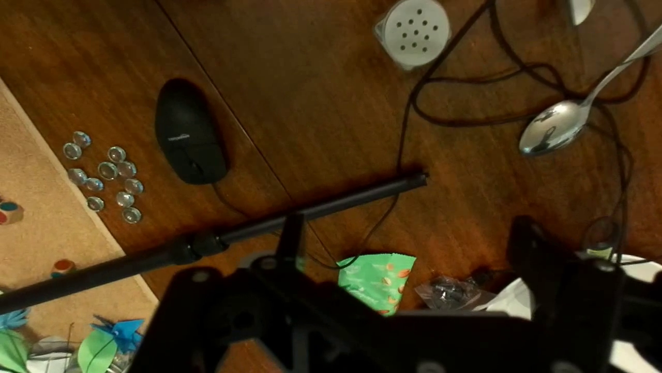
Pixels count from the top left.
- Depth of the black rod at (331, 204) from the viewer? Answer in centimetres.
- 38.3 cm
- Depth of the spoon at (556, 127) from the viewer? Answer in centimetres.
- 34.2 cm
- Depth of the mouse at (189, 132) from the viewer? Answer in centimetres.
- 36.4 cm
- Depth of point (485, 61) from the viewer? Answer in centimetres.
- 33.2 cm
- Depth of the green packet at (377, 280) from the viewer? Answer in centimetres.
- 42.6 cm
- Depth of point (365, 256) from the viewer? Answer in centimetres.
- 42.2 cm
